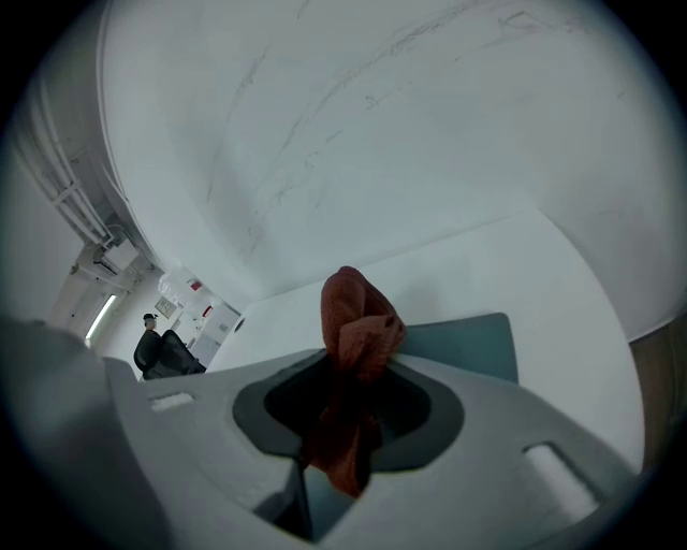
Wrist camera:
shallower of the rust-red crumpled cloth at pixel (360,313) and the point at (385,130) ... The rust-red crumpled cloth at pixel (360,313)
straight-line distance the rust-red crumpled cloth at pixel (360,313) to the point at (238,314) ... 1442 mm
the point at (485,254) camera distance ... 129 mm
